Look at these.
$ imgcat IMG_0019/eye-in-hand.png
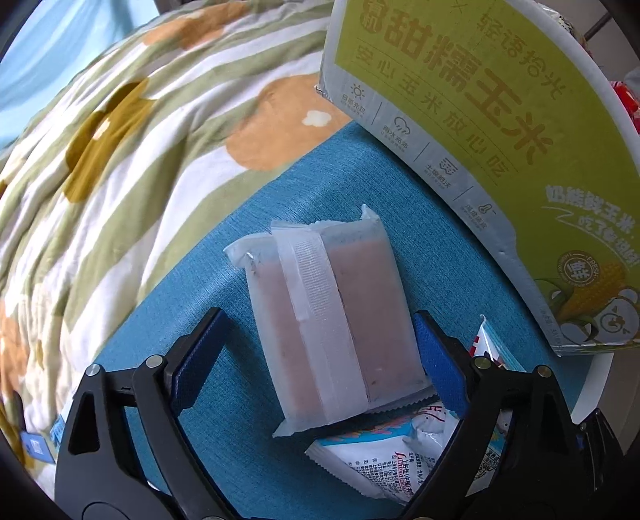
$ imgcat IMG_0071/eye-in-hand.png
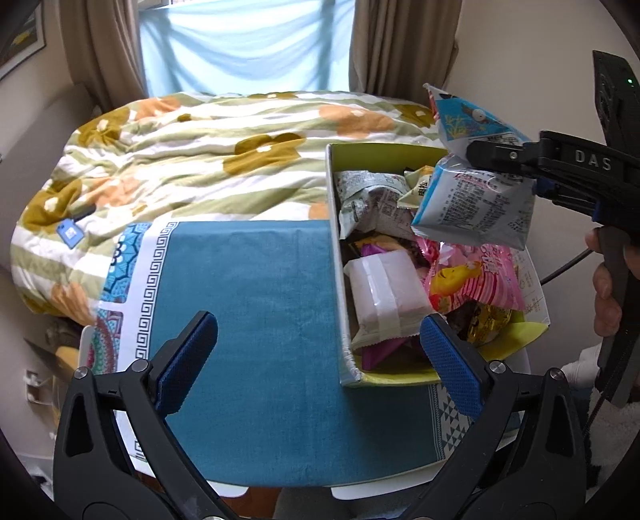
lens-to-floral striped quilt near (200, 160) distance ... 781mm
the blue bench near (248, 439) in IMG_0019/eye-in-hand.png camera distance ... 99mm
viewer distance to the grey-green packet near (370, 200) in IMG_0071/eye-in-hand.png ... 296mm
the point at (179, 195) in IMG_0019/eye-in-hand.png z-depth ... 297mm
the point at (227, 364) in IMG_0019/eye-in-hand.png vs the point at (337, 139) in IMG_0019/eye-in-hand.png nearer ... the point at (227, 364) in IMG_0019/eye-in-hand.png
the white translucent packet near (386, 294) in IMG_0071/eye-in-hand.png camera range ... 211mm
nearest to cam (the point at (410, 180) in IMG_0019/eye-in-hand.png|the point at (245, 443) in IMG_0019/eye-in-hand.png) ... the point at (245, 443) in IMG_0019/eye-in-hand.png
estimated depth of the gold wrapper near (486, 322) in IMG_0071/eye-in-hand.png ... 240mm
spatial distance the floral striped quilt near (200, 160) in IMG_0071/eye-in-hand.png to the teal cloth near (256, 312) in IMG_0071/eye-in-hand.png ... 694mm
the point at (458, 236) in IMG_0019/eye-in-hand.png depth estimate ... 145mm
